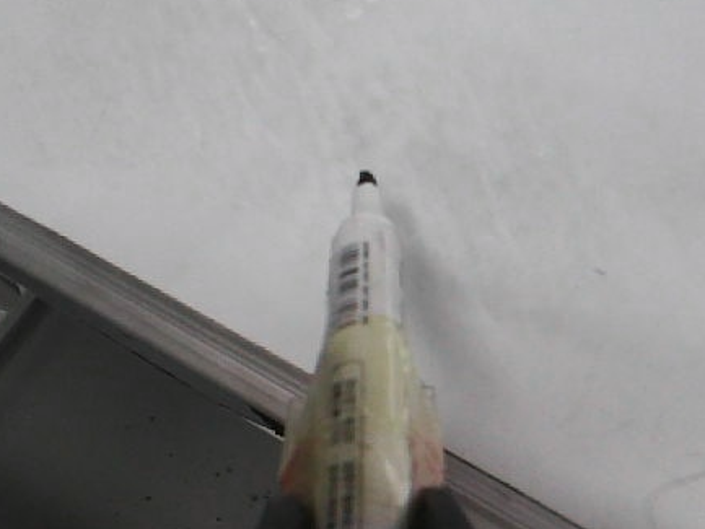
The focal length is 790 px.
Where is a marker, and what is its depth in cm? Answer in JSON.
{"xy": [363, 435], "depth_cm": 11.6}
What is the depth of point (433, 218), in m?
0.201
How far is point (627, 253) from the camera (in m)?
0.180
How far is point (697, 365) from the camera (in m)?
0.181
